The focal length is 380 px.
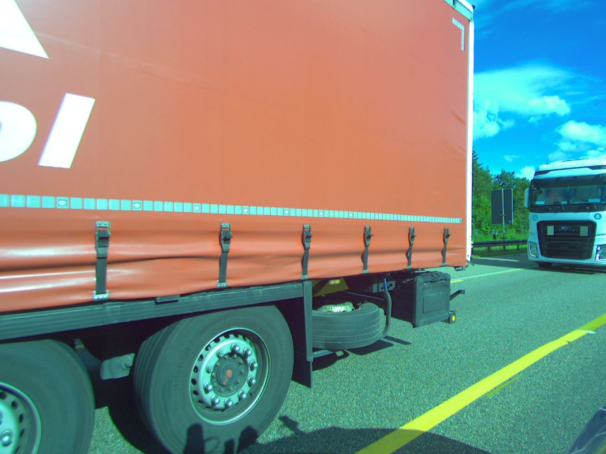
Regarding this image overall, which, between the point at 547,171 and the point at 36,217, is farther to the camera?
the point at 547,171

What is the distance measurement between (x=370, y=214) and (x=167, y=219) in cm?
156

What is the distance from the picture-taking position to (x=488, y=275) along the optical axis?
442 inches

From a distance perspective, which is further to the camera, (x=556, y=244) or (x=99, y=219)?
(x=556, y=244)

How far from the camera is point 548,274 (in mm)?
11508

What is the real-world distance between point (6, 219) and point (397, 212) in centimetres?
268

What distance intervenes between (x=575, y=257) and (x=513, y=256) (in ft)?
19.8

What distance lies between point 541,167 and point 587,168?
145 centimetres

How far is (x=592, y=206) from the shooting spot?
11.9 m

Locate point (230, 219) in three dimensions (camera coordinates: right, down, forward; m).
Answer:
(-0.53, -0.05, 2.74)

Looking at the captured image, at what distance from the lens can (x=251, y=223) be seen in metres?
2.94

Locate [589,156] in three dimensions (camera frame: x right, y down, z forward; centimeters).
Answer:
(978, -232, 1264)

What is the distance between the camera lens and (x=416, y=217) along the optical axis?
355cm

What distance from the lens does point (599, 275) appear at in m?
11.2

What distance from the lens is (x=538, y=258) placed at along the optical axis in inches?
522

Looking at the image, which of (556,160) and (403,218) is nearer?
(403,218)

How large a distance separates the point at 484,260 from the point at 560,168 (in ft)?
15.6

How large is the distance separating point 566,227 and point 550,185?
65.7 inches

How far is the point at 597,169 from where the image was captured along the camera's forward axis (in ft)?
39.5

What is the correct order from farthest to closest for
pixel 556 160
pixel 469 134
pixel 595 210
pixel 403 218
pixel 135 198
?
pixel 556 160 > pixel 595 210 > pixel 469 134 > pixel 403 218 > pixel 135 198

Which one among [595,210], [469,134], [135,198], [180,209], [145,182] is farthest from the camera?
[595,210]

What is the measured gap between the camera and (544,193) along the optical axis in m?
13.7

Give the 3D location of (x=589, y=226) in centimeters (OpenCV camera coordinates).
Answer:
(921, -2, 1194)
